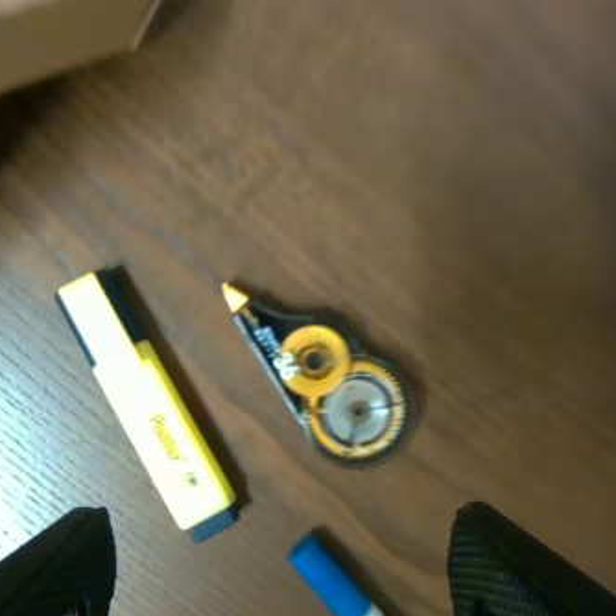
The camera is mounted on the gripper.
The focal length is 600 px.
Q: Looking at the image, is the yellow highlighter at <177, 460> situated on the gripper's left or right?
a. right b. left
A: b.
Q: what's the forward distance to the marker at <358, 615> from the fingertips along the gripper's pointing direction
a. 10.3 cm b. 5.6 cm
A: a.
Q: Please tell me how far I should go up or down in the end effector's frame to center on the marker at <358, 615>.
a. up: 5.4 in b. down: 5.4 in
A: b.
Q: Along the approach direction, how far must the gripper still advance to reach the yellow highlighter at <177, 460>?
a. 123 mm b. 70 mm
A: a.
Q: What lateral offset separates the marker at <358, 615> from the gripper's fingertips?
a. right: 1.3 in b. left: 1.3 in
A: a.
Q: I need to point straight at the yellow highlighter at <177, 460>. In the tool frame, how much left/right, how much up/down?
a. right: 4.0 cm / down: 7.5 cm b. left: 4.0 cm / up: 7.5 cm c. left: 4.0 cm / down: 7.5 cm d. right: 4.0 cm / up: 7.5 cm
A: c.
